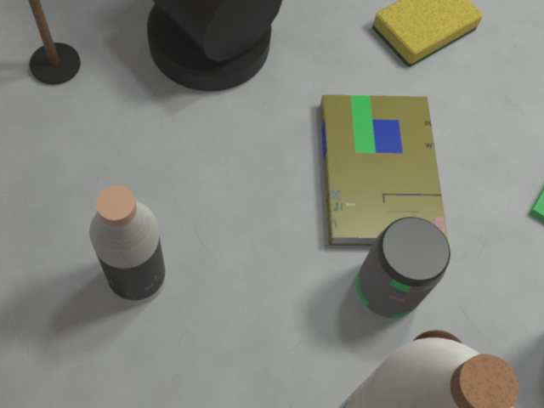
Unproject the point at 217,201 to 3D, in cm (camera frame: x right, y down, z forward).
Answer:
(-5.8, -0.3, 72.7)

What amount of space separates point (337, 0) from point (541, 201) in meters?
0.345

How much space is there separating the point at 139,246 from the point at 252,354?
17.2 cm

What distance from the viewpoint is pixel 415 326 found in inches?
26.92

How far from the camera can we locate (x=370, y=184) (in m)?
0.725

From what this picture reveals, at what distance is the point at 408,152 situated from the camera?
0.746 metres

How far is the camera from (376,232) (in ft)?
2.302

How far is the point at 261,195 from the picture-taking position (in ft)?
2.408

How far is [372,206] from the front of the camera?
2.342ft

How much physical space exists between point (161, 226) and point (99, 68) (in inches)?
8.43

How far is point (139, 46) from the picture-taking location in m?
0.807

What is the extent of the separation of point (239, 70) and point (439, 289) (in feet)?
1.045

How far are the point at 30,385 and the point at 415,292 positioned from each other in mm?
362

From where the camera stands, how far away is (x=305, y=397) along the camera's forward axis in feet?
2.118

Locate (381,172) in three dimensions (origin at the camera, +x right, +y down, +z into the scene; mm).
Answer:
(116, -34, 733)

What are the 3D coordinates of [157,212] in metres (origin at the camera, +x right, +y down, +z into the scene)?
(-0.119, 0.009, 0.716)

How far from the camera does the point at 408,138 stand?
0.753 metres

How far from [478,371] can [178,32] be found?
1.751 ft
